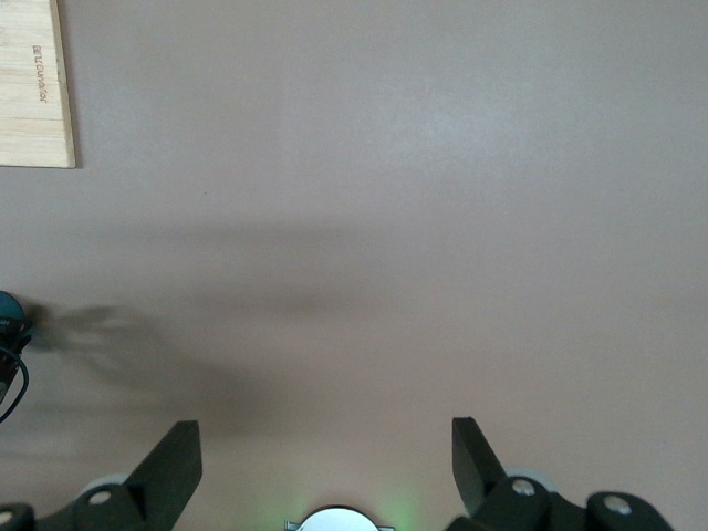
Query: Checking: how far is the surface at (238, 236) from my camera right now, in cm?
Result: 61.9
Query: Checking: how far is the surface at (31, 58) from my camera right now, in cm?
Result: 55.9
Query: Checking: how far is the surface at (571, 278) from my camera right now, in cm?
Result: 61.6
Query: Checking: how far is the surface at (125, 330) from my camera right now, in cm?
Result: 65.9
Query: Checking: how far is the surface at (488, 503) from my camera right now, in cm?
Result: 10.1
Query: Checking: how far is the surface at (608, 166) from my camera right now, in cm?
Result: 57.9
